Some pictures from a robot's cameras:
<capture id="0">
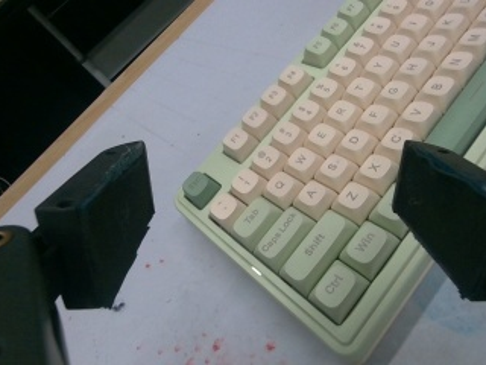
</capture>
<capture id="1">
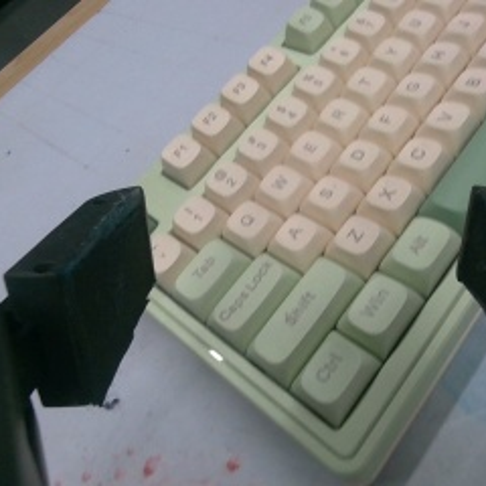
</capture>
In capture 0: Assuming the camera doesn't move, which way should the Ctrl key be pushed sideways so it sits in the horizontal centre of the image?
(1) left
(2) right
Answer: 1
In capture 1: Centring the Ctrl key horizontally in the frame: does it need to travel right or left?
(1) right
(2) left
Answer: 2
